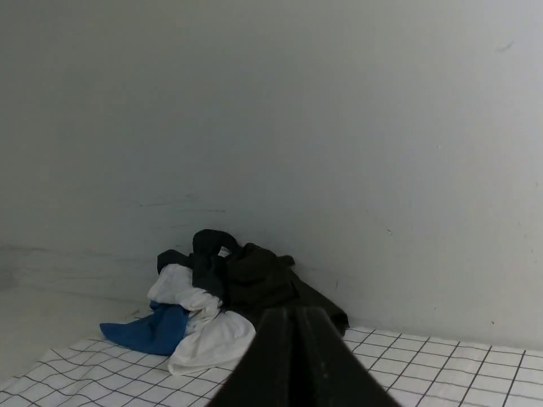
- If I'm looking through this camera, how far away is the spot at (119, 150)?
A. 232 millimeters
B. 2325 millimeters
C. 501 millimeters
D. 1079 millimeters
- D
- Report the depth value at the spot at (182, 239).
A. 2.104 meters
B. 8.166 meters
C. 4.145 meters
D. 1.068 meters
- D
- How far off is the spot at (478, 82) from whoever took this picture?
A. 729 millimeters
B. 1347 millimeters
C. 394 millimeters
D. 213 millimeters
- A
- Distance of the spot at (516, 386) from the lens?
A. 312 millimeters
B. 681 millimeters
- B
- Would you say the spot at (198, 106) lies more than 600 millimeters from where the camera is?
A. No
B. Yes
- B
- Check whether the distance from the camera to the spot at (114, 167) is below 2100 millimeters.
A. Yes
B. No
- A
